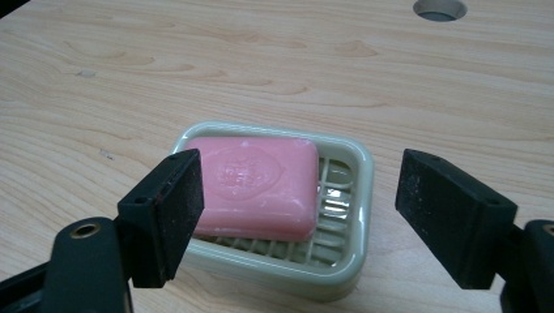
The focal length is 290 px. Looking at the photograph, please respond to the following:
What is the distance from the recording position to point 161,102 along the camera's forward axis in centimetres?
25.2

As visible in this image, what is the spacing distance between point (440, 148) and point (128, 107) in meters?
0.26

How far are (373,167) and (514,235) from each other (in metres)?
0.09

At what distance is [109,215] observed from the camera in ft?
0.63

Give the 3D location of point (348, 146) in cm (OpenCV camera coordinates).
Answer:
(4.1, -0.5, 16.3)

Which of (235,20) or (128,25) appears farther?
(128,25)

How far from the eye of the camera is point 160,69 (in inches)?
11.04

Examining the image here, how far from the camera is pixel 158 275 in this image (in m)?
0.07

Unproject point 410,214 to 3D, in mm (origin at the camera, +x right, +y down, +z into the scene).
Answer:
(43, 19, 90)

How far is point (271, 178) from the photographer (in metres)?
0.14

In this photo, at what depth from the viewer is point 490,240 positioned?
66mm

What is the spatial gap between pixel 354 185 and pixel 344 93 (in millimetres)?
106

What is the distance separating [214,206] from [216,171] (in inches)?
0.77

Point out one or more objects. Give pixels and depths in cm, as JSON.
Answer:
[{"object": "pale green soap dish", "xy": [353, 221], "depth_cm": 13.8}, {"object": "pink soap bar", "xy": [255, 187], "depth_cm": 14.1}]

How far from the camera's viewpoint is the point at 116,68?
0.29 metres

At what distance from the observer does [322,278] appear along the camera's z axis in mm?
126

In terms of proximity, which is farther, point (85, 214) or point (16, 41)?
point (16, 41)

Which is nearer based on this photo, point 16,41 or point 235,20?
point 235,20
